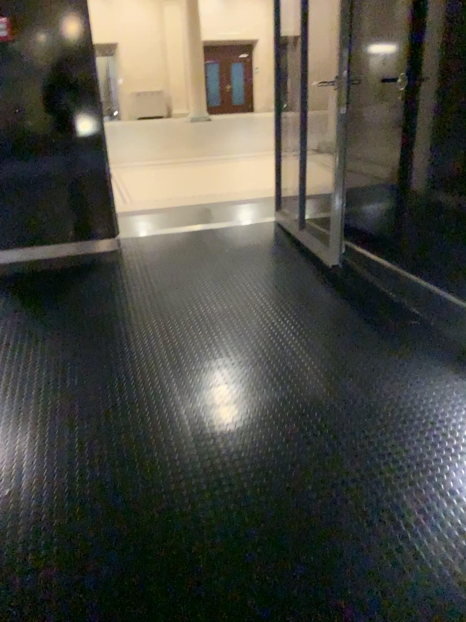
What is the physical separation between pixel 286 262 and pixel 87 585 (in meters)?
2.49

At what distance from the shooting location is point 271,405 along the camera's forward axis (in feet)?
6.95

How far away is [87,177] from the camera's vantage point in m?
3.58

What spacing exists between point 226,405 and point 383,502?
0.73m

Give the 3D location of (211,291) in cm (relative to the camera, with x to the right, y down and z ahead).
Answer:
(-13, -8, 312)

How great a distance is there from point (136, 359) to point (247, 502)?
102cm

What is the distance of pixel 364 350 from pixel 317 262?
1.14m

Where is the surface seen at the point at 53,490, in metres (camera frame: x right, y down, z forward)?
(-0.59, 0.62, 1.72)

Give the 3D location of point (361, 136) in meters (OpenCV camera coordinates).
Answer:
(0.73, -0.94, 2.90)

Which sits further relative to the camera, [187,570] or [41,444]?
[41,444]

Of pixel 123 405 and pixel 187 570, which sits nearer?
pixel 187 570

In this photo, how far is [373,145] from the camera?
9.42 feet

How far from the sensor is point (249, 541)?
5.02 ft

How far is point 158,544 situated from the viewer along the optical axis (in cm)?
151

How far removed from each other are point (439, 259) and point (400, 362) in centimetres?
64

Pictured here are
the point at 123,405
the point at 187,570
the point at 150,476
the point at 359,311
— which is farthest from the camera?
the point at 359,311

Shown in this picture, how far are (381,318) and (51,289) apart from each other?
196 centimetres

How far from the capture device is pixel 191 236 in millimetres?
4352

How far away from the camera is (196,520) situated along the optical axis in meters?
1.61

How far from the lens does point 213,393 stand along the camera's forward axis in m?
2.21

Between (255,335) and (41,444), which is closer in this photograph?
(41,444)

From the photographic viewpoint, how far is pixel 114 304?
2.95 meters

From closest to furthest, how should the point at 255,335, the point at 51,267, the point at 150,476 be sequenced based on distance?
the point at 150,476 < the point at 255,335 < the point at 51,267
